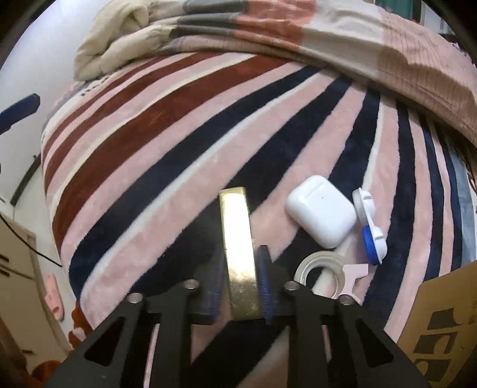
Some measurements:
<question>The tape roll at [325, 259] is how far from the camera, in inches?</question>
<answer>Roughly 4.3 in from the viewpoint.</answer>
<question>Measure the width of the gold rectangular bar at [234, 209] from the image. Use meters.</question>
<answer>Close to 0.017 m.</answer>
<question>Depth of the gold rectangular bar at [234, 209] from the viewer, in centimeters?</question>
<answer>Around 12.0 cm.</answer>
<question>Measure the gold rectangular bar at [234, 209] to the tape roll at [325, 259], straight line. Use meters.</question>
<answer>The distance is about 0.071 m.</answer>
